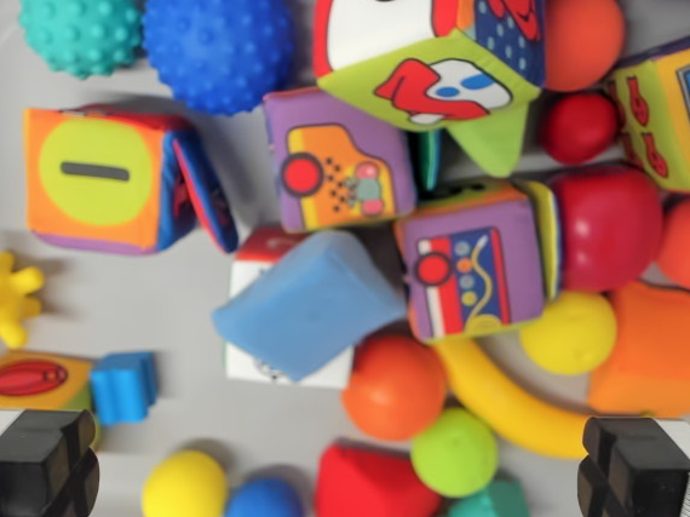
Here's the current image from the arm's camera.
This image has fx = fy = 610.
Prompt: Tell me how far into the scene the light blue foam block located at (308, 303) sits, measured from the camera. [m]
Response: It's 0.301 m away.

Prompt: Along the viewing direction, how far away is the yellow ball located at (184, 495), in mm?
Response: I'd say 437 mm.

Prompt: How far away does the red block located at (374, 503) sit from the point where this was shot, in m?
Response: Around 0.443 m.

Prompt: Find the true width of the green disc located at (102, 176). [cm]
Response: 6.8 cm or so.

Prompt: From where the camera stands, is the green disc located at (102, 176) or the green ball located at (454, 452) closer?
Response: The green disc.

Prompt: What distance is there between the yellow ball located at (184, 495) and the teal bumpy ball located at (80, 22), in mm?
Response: I get 315 mm.

